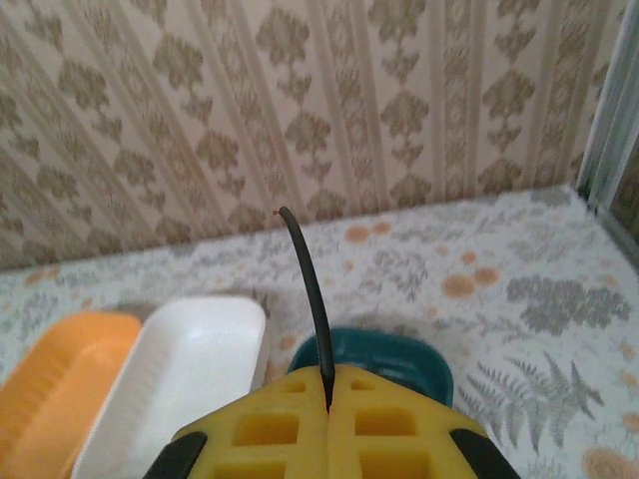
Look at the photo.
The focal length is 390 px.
Tell which is farther away: the spot at pixel (206, 72) or the spot at pixel (18, 226). Reply in plain English. Ranking the spot at pixel (206, 72) and the spot at pixel (18, 226) by depth, the farther comes out as the spot at pixel (18, 226).
What's the camera's distance to the spot at pixel (496, 255) in inches? Reply in plain English. From where the picture was taken, the spot at pixel (496, 255) is about 21.2 in away.
Depth of the spot at pixel (305, 110) from the viewer in inches? Reply in plain English. The distance from the camera to the spot at pixel (305, 110) is 21.6 in.
What's the range from the camera to the spot at pixel (275, 37) in inches? Reply in plain English. In this image, the depth of the spot at pixel (275, 37) is roughly 19.0 in.
Could you estimate how far the spot at pixel (113, 230) is from the camera in inches? Reply in plain English. From where the picture was taken, the spot at pixel (113, 230) is about 27.7 in away.
Find the real distance, not the image one, between the spot at pixel (206, 72) and the spot at pixel (496, 255). I need it in inches. Reply in plain English. The estimated distance from the spot at pixel (496, 255) to the spot at pixel (206, 72) is 18.3 in.
